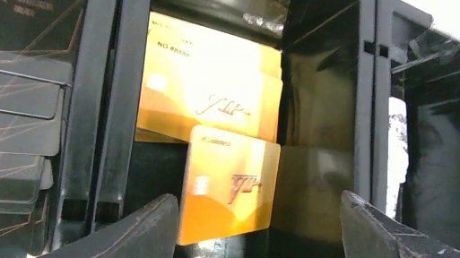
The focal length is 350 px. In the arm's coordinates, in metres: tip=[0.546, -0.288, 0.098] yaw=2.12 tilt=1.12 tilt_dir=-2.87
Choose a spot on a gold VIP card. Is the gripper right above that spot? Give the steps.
Gold VIP card: pixel (231, 167)
Going straight down, the gripper lands at: (216, 205)
Error right in the picture ≈ 0.009 m
Error up in the picture ≈ 0.022 m
Picture right, in the arm's axes = (cos(yaw), sin(yaw)) = (cos(2.12), sin(2.12)) = (-0.522, 0.853)
Picture up, in the arm's axes = (-sin(yaw), cos(yaw)) = (-0.853, -0.522)
Move = error right × picture right + error up × picture up = 0.009 × (-0.522, 0.853) + 0.022 × (-0.853, -0.522) = (-0.023, -0.004) m
Goal = tip + move = (0.546, -0.288) + (-0.023, -0.004) = (0.523, -0.292) m
Length of the move = √((-0.023)² + (-0.004)²) = 0.023 m
Lined up (within 0.02 m)? 0.023 ≥ 0.02, so no
